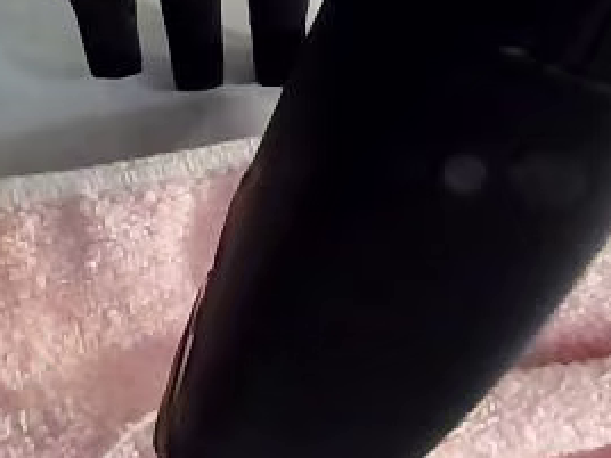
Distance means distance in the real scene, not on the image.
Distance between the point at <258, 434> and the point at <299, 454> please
0.4 cm
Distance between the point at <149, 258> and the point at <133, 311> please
1.2 cm
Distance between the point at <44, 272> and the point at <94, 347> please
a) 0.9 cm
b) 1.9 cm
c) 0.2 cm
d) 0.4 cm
b) 1.9 cm
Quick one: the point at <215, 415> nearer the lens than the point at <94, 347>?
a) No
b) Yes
b) Yes
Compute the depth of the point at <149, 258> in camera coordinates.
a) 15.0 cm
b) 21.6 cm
a) 15.0 cm
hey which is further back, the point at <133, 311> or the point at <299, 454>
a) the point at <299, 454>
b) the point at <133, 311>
b) the point at <133, 311>
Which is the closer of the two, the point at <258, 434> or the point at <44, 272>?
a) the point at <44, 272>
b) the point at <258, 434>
b) the point at <258, 434>
